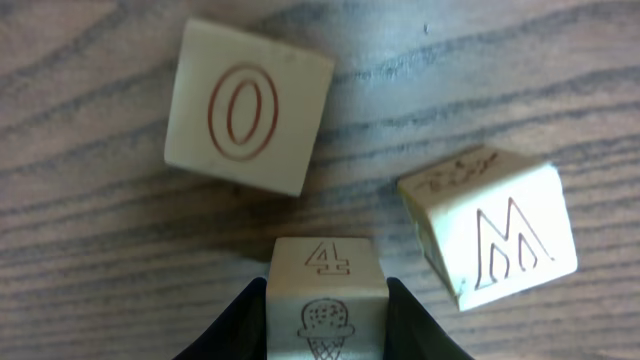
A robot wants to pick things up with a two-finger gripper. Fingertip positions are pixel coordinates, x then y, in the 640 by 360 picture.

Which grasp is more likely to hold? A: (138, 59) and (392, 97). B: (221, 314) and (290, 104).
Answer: A

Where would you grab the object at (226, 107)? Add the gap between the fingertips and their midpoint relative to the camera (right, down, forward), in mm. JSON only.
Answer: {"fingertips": [[164, 81], [356, 132]], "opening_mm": 53, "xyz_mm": [-16, -20, 88]}

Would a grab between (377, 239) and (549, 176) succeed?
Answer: Yes

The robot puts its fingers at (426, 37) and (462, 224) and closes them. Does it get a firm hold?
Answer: No

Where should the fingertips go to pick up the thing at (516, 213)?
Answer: [[339, 251], [589, 160]]

